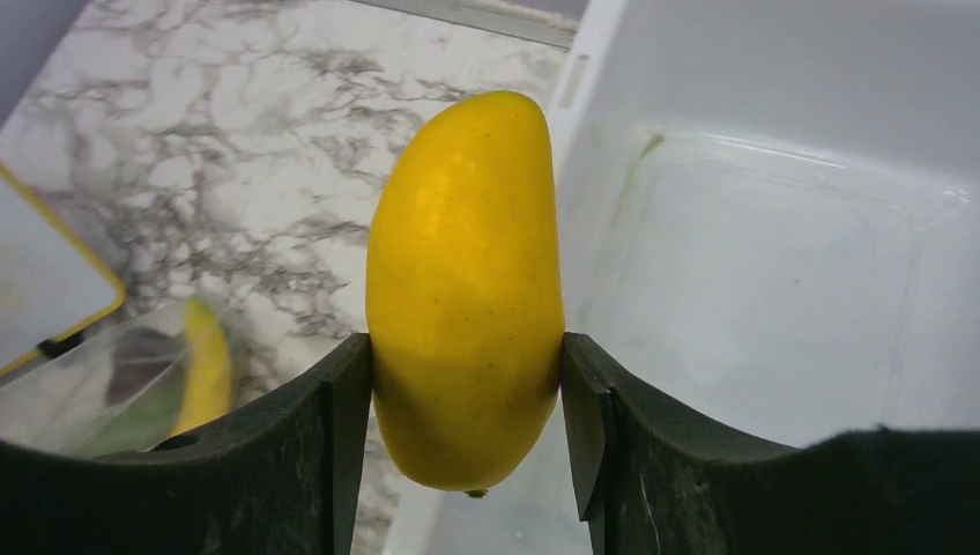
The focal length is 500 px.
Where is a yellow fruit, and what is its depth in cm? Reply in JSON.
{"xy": [463, 282], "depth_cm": 12.9}
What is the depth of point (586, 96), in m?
0.287
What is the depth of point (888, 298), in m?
0.359
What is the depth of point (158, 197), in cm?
51.4
